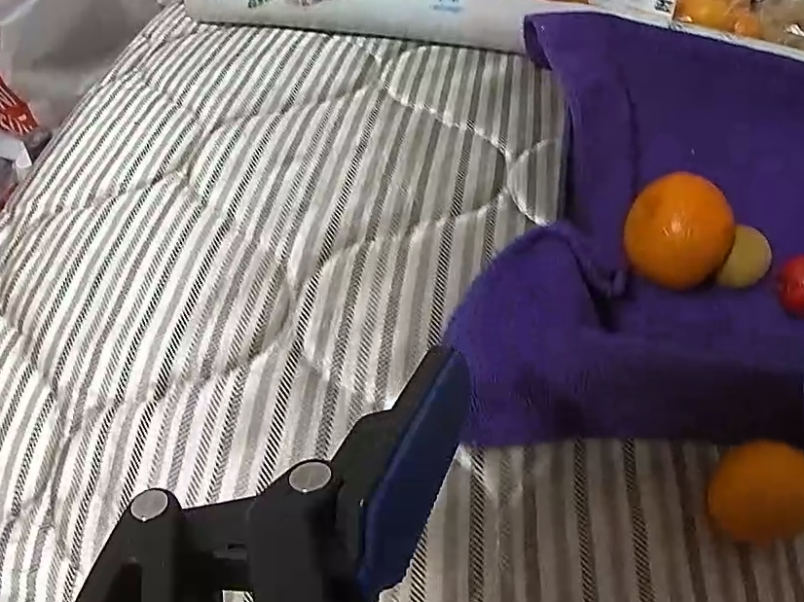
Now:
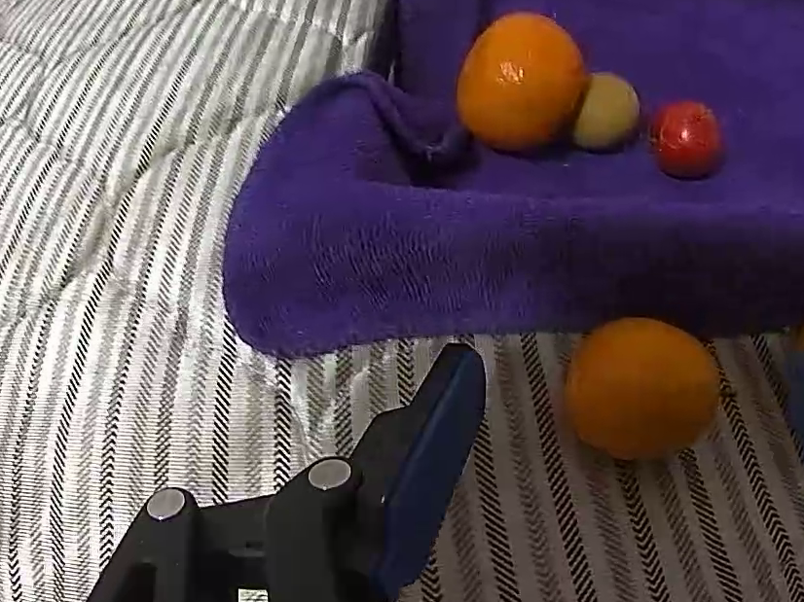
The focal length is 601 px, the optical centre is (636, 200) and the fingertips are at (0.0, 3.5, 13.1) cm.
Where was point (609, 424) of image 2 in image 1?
[736, 517]
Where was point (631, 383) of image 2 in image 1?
[757, 489]
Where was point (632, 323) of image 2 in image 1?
[763, 443]
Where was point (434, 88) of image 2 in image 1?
[603, 226]
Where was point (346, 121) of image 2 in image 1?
[550, 268]
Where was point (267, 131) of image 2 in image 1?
[445, 241]
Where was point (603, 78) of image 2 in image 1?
[744, 231]
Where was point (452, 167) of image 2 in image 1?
[620, 299]
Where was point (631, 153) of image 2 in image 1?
[761, 294]
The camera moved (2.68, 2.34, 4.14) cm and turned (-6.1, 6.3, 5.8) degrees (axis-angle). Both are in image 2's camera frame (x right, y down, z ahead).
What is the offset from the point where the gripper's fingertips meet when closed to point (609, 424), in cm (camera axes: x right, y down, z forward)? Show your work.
Same point in image 1: (736, 517)
Lens distortion: too large to triangulate
Estimated depth: about 11.6 cm
Right of the camera: about -0.5 cm
Down from the camera: about 4.6 cm
Offset = (right, down, depth) - fingertips = (-0.5, 4.6, 11.6) - (0.0, 3.5, 13.1) = (-0.5, 1.1, -1.5) cm
Would closing now pinch that exact spot? yes
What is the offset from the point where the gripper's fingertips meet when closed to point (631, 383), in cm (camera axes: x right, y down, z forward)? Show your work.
Same point in image 1: (757, 489)
Lens distortion: too large to triangulate
Estimated depth: about 11.8 cm
Right of the camera = (x - centre x) * depth / focal length = (631 - 636) * 11.8 / 601 = -0.1 cm
Down from the camera = (y - centre y) * depth / focal length = (383 - 200) * 11.8 / 601 = 3.6 cm
Offset = (right, down, depth) - fingertips = (-0.1, 3.6, 11.8) - (0.0, 3.5, 13.1) = (-0.1, 0.1, -1.3) cm
Would closing now pinch that exact spot? yes
